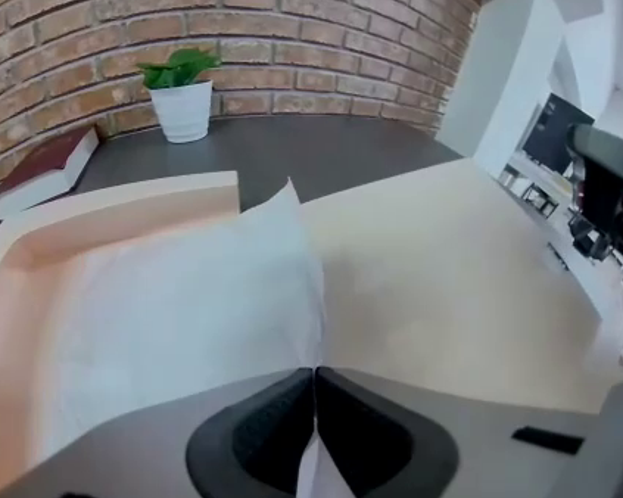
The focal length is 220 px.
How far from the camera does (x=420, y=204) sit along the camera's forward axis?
0.687 feet

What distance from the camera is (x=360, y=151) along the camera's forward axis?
1.331ft

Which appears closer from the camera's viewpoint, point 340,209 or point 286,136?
point 340,209

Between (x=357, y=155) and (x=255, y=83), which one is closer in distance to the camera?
(x=357, y=155)

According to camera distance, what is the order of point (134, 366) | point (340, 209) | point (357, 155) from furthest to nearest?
point (357, 155), point (340, 209), point (134, 366)

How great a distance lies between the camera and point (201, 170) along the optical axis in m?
0.28

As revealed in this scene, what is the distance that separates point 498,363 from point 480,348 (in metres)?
0.02

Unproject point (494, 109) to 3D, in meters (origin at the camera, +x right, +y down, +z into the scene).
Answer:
(0.652, -0.516, 0.594)

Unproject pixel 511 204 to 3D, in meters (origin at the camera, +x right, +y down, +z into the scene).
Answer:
(0.230, -0.056, 0.202)

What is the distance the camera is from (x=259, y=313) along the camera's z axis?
0.451 ft

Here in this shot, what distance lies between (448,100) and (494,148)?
0.28 meters

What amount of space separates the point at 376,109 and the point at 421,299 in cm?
69.8

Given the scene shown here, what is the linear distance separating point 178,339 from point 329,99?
65.2cm

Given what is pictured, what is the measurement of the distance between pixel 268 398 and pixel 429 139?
2.491ft

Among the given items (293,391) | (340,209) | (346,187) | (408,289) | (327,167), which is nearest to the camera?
(293,391)

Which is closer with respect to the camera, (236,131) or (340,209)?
(340,209)

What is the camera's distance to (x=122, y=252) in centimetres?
15.3

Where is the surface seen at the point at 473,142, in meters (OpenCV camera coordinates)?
(0.624, -0.426, 0.707)

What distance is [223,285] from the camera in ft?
0.48

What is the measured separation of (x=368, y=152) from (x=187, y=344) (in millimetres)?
425

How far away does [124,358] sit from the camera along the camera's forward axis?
0.344 feet

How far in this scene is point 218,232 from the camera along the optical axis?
0.593 ft

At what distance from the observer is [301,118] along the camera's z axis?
513 millimetres
